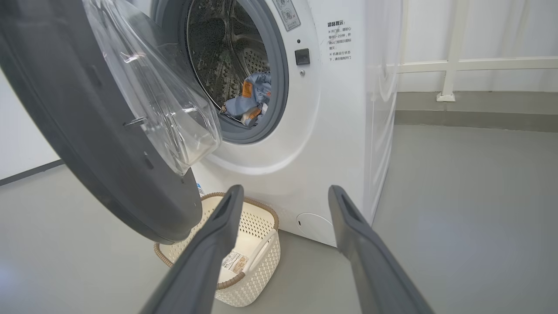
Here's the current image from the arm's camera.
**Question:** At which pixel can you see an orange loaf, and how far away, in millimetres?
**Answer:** This image doesn't seem to have an orange loaf in it.

**Question:** Give a pixel on the white railing, and its distance along the optical axis in millimetres.
**Answer:** (x=453, y=65), 761 millimetres

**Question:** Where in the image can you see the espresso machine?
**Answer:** No espresso machine in view, so I can't say.

**Question:** What depth would a depth sensor at the camera report for the clothes seen at (x=250, y=98), in millimetres? Tell me briefly.
**Answer:** About 499 millimetres from the camera.

**Question:** Point to a washing machine.
**Answer:** (x=339, y=131)

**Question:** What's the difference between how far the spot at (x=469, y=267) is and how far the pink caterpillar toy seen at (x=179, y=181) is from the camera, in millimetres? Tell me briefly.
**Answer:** I can't see the pink caterpillar toy here.

